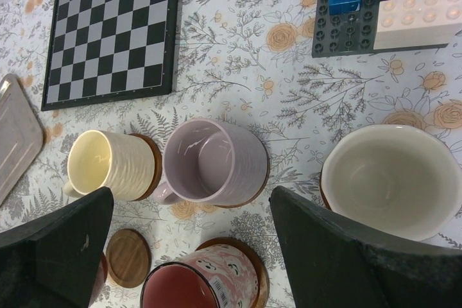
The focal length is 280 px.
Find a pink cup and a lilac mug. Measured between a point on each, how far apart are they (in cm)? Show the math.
Pink cup: at (208, 280), depth ≈ 24.2 cm
Lilac mug: at (215, 155), depth ≈ 38.5 cm
Difference across the image ≈ 11.2 cm
Depth difference = 38.5 - 24.2 = 14.3 cm
Total distance = √(difference across the image² + depth difference²) = √(11.2² + 14.3²) = 18.2 cm
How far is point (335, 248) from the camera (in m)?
0.082
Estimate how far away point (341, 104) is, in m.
0.321
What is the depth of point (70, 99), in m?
0.529
